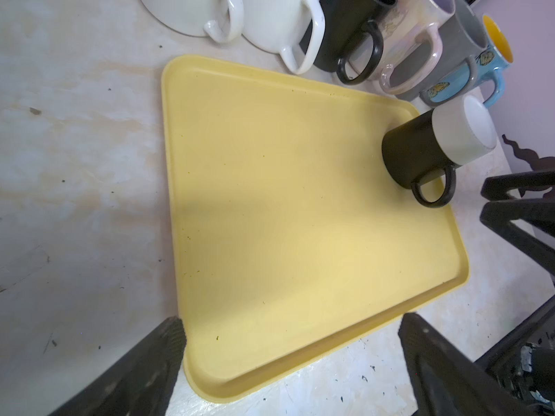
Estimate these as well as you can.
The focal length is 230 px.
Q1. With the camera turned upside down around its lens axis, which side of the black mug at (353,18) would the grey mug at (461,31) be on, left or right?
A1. left

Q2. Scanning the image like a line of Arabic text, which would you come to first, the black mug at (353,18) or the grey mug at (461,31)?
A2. the grey mug

